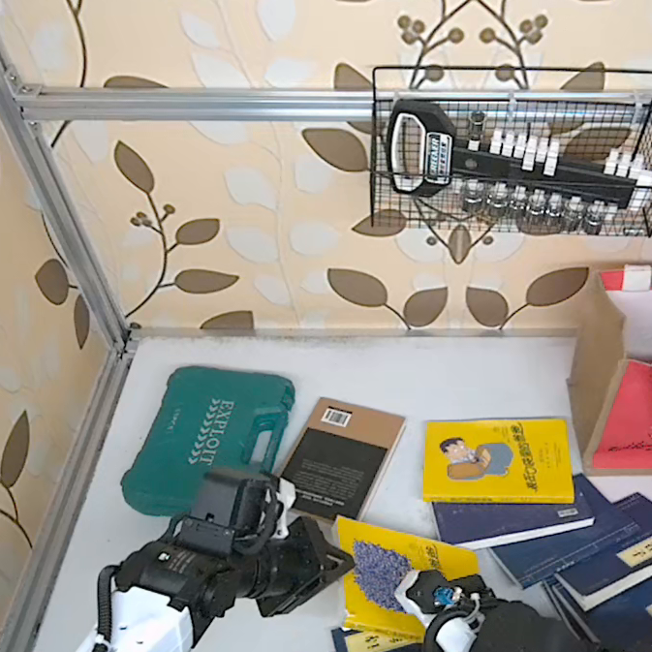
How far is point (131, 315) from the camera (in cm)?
124.0
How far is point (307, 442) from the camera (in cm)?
106.5
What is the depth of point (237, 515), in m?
0.642
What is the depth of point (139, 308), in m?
1.229
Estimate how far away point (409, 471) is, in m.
1.048
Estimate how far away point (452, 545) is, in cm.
92.7
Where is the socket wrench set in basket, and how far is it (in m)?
(504, 180), 0.877 m
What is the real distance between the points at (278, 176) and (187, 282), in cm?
26.8
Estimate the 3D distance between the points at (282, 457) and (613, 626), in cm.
51.3
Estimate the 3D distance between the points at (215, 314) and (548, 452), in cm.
61.7
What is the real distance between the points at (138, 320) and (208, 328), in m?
0.125
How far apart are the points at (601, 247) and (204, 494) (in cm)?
76.3
